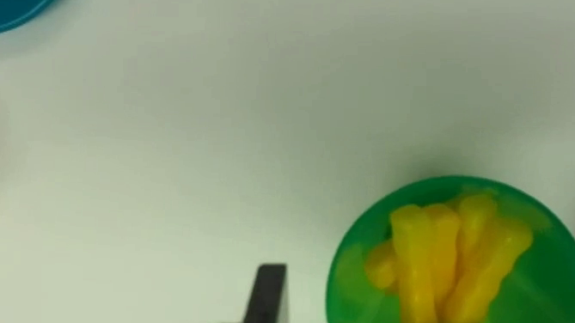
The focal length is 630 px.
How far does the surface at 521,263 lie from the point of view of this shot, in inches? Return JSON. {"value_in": 8.1}
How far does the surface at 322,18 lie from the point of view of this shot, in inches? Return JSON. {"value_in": 10.1}
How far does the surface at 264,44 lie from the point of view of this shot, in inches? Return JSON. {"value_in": 10.3}
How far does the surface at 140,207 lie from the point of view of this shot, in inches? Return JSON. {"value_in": 11.0}
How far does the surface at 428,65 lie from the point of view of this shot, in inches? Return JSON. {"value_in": 9.9}
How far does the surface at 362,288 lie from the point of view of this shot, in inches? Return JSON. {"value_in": 8.6}
